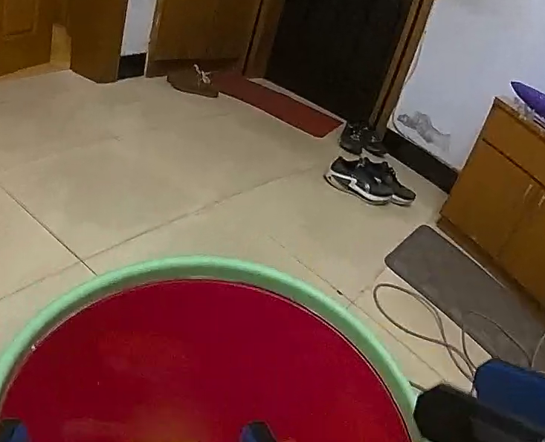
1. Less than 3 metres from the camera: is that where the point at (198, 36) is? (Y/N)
Y
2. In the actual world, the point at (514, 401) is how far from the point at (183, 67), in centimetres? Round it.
243 centimetres
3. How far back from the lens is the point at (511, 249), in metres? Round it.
1.58 metres or so.
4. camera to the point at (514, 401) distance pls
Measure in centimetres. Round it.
Maybe 15 centimetres.
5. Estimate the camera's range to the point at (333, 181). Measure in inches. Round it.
Roughly 69 inches from the viewpoint.
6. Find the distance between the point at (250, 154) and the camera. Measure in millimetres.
That's 1730 millimetres.
